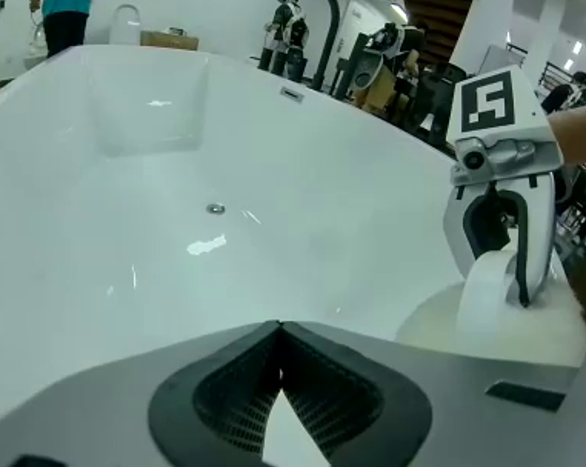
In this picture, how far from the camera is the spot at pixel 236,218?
about 767 millimeters
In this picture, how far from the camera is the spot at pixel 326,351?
about 83 millimeters
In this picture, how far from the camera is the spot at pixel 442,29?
about 2734 millimeters
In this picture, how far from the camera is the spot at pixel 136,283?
about 490 millimeters
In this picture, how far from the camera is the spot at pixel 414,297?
about 480 millimeters
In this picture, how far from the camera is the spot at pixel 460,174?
about 196 millimeters
